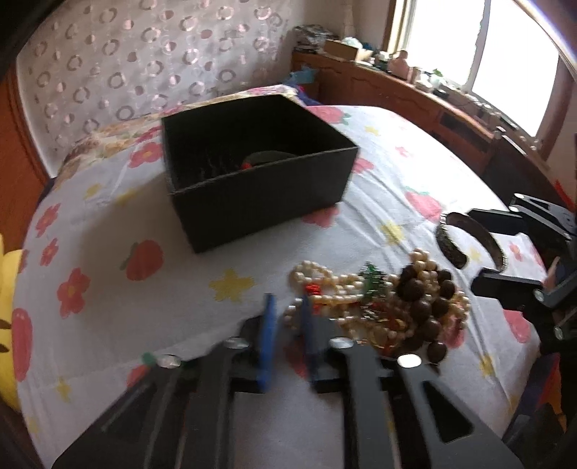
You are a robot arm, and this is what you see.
Taking depth into account, what's the distance between point <155, 147> and point <111, 143>? Use centimetres. -> 88.2
Taking depth into account, what's the distance between point <315, 286> and point <191, 75>? Use centimetres. -> 203.2
Taking depth into account, what's the distance between point <329, 70> and point <449, 93>? Use centimetres. -> 95.9
Find which of point <111, 143> and point <155, 147> lies farther from the camera. -> point <111, 143>
How far off is point <374, 305> from whoever took this picture? Use centimetres. -> 12.7
